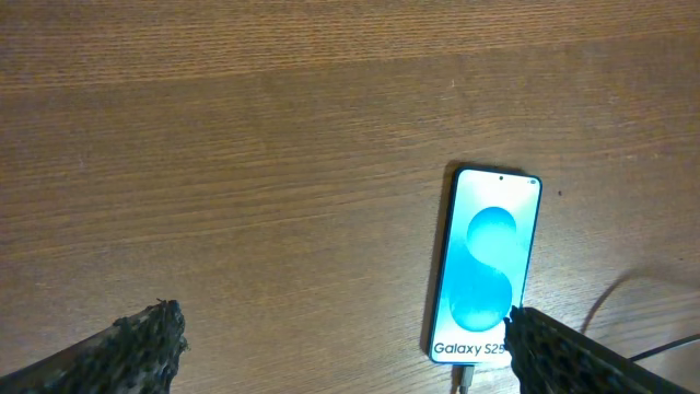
### How long is the small rectangular smartphone in reality?
Roughly 6.2 in

### Say the depth of the small rectangular smartphone.
Roughly 11.0 in

